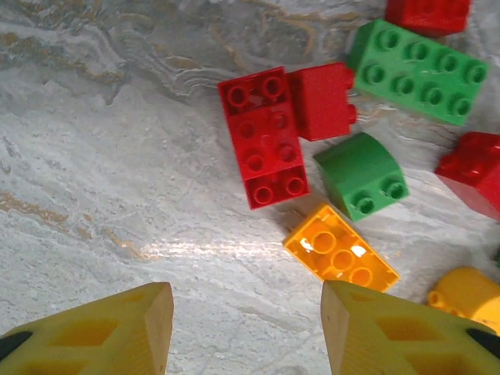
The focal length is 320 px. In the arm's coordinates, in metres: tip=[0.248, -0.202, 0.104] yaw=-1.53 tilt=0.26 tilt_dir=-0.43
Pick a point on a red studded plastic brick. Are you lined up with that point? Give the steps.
Red studded plastic brick: at (325, 116)
Spot straight below the gripper: (225, 207)
Gap right in the picture ~ 0.042 m
Gap up in the picture ~ 0.051 m
Picture right, in the arm's axes = (cos(yaw), sin(yaw)) = (cos(-1.53), sin(-1.53)) = (0.041, -0.999)
Picture up, in the arm's axes = (-sin(yaw), cos(yaw)) = (0.999, 0.041)
Move = gap right * picture right + gap up * picture up = 0.042 * (0.041, -0.999) + 0.051 * (0.999, 0.041) = (0.053, -0.040) m
Target = tip + move = (0.248, -0.202) + (0.053, -0.040) = (0.301, -0.242) m
Length of the move = sqrt(0.053**2 + (-0.040)**2) = 0.066 m
Lined up (within 0.02 m)? 0.066 >= 0.02, so no
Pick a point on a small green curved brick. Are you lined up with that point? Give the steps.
Small green curved brick: at (362, 176)
Spot straight below the gripper: (225, 207)
Gap right in the picture ~ 0.065 m
Gap up in the picture ~ 0.022 m
Picture right, in the arm's axes = (cos(yaw), sin(yaw)) = (cos(-1.53), sin(-1.53)) = (0.041, -0.999)
Picture up, in the arm's axes = (-sin(yaw), cos(yaw)) = (0.999, 0.041)
Move = gap right * picture right + gap up * picture up = 0.065 * (0.041, -0.999) + 0.022 * (0.999, 0.041) = (0.025, -0.064) m
Target = tip + move = (0.248, -0.202) + (0.025, -0.064) = (0.273, -0.266) m
Length of the move = sqrt(0.025**2 + (-0.064)**2) = 0.069 m
Lined up (within 0.02 m)? 0.069 >= 0.02, so no
